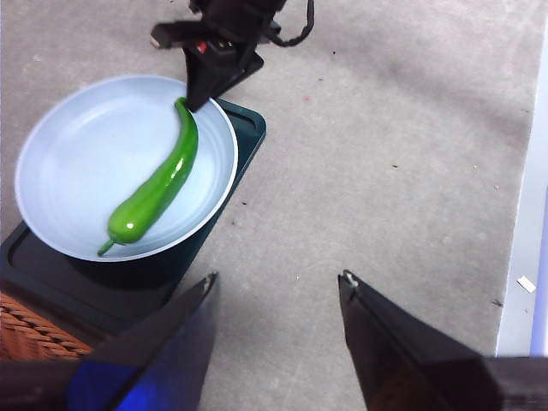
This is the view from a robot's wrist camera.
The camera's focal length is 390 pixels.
> If the camera had to face the wicker basket at pixel (29, 337) squarely, which way would it rotate, left or right?
left
> If the wrist turned the camera toward the pepper at pixel (139, 211), would it be turning right or left?
left
> If the gripper shifted slightly right, as seen from its camera, would its distance to the pepper at pixel (139, 211) become smaller or larger?
larger
